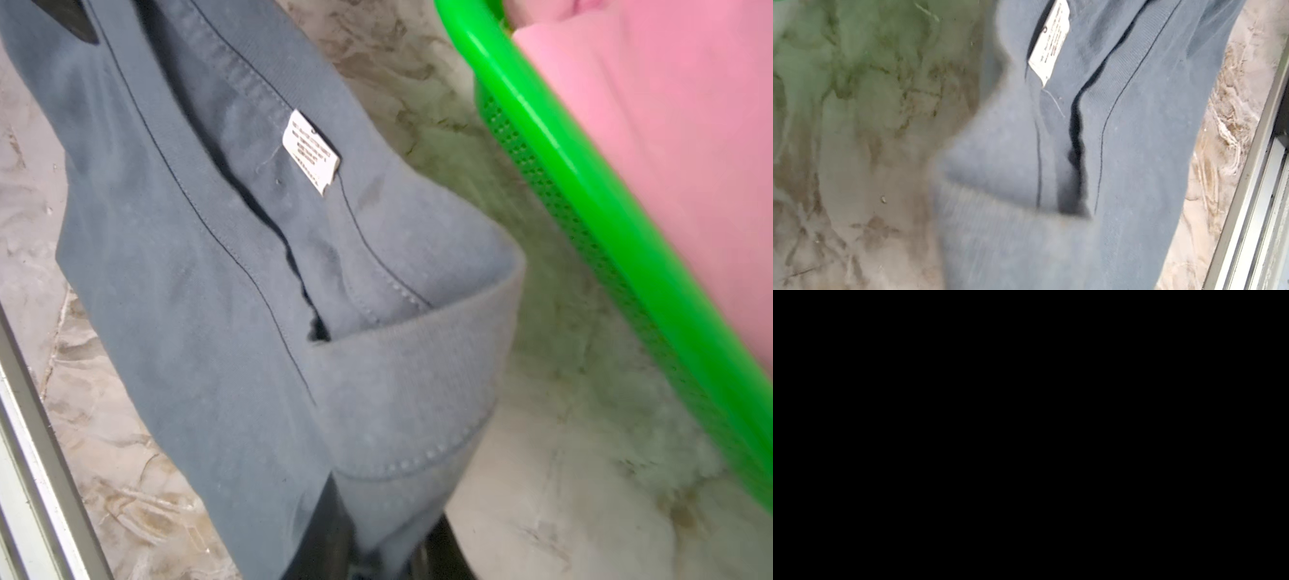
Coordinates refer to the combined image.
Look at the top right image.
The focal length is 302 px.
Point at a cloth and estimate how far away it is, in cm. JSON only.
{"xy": [1078, 110], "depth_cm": 17.7}
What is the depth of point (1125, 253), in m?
0.212
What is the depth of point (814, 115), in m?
0.155
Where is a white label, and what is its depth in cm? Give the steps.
Pixel: (1050, 37)
Endpoints: (1037, 74), (1067, 0)
Span in the image = √((1067 - 1037)² + (74 - 0)²) = 80 px
Physical span ≈ 3.0 cm
Depth = focal length · physical span / span in the image = 302 · 3.0 / 80 = 11.3 cm
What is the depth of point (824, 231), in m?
0.154
